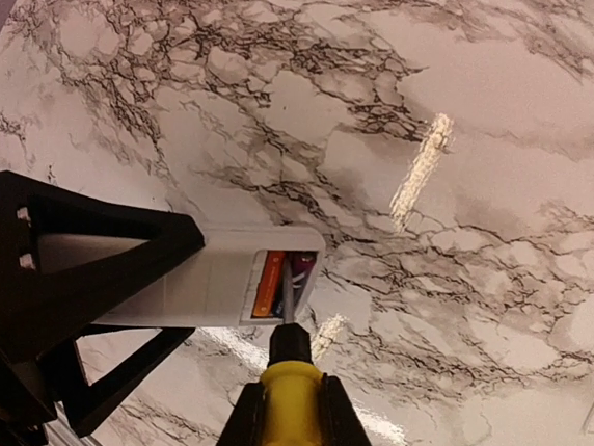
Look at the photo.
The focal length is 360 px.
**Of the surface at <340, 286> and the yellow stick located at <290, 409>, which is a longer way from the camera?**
surface at <340, 286>

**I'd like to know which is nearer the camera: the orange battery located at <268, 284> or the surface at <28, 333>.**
surface at <28, 333>

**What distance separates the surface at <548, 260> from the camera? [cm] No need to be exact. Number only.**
19

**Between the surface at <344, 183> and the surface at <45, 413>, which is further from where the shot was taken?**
surface at <344, 183>

